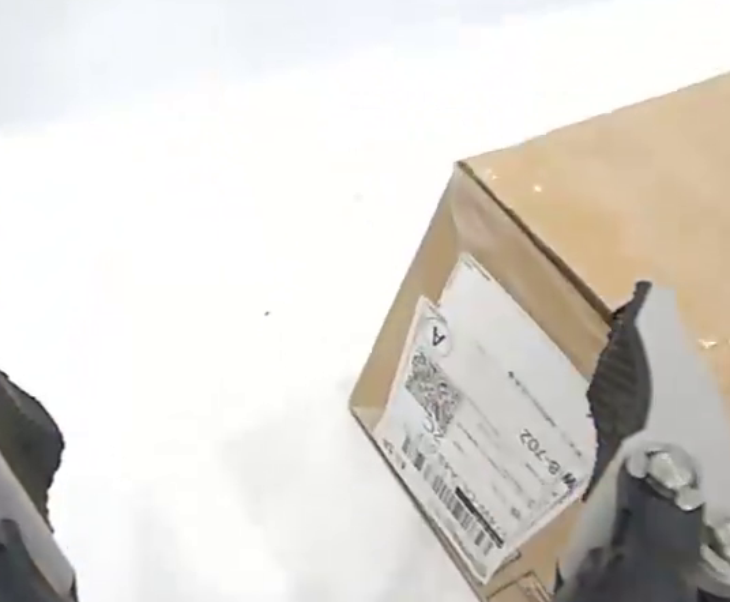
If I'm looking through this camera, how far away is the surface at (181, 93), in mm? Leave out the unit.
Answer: 431
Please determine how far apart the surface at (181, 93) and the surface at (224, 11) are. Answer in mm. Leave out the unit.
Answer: 1334
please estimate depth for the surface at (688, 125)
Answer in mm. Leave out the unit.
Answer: 243
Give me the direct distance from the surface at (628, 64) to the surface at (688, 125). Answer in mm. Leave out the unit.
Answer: 389
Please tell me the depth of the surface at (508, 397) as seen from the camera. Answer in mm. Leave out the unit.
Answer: 219
